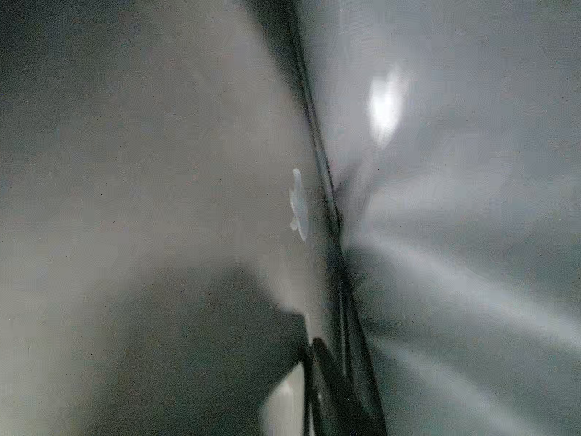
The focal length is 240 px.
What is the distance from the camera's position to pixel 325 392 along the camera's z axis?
0.072 metres

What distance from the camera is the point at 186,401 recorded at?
5.5 centimetres

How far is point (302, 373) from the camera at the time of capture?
99mm

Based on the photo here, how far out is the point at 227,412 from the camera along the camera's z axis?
0.065m

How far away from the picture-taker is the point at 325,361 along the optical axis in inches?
3.14
